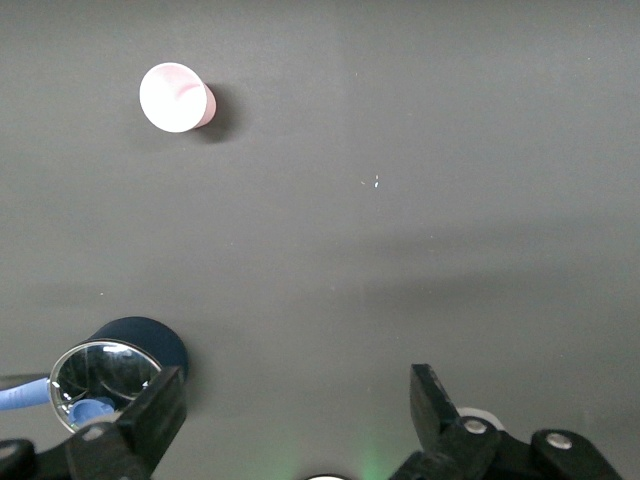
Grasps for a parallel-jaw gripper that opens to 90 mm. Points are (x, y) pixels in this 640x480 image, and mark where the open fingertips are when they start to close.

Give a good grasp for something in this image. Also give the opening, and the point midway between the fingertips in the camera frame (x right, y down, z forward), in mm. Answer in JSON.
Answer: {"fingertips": [[176, 136], [191, 63]], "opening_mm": 90, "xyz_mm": [-173, -178, 478]}

